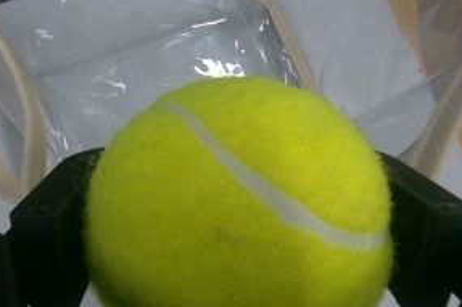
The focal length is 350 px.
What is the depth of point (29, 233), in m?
0.071
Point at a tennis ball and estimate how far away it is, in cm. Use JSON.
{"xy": [240, 249], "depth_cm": 6.1}
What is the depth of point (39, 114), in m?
0.107
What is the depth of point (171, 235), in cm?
6.4
